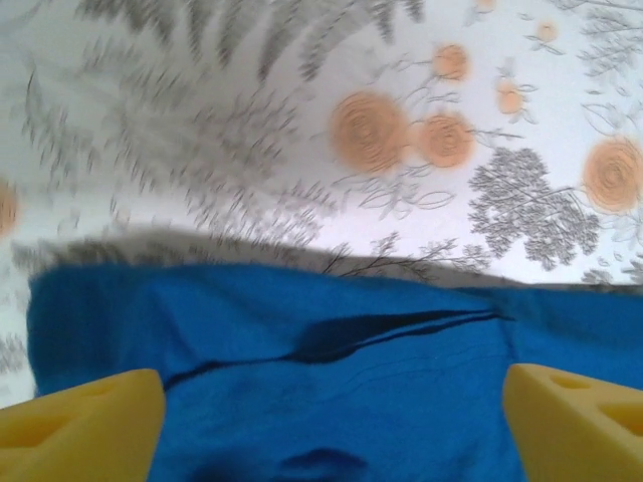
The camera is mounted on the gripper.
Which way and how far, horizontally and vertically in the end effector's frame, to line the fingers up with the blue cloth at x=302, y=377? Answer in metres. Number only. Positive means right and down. (-0.011, 0.054)
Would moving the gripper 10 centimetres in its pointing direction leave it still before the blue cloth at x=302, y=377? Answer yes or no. no
